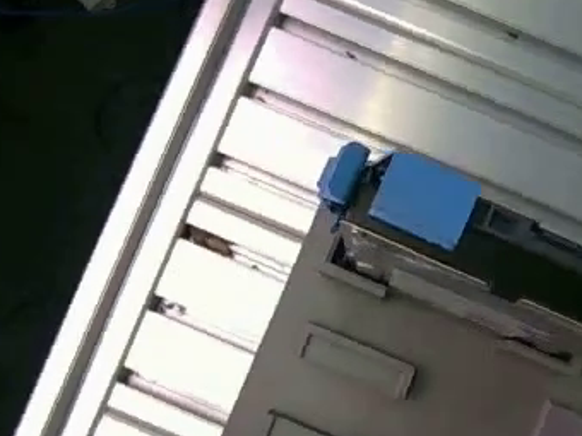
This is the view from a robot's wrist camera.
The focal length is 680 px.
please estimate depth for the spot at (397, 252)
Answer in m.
About 0.199 metres.
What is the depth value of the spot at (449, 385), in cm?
Estimated at 32.0 centimetres.
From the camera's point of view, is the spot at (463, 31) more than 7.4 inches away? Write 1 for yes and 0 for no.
1
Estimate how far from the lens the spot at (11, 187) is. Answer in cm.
It's roughly 127.0 centimetres from the lens.
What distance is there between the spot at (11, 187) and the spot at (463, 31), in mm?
~1080 millimetres
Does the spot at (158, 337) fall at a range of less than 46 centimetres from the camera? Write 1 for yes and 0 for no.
1
